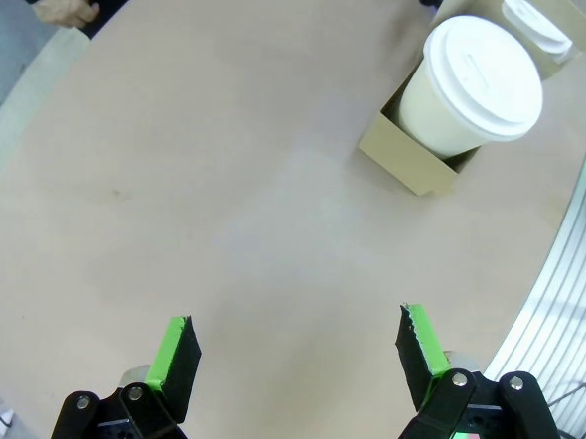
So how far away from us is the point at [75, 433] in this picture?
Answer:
about 7.1 centimeters
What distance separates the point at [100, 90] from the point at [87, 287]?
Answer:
about 22.8 centimeters
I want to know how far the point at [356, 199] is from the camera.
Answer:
about 35.7 centimeters
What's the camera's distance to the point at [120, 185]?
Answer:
about 35.4 centimeters
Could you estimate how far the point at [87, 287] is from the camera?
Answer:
about 34.1 centimeters
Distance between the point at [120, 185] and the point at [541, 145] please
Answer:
about 49.9 centimeters
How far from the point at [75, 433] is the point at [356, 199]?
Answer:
about 32.0 centimeters
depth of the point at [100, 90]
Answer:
about 36.7 centimeters
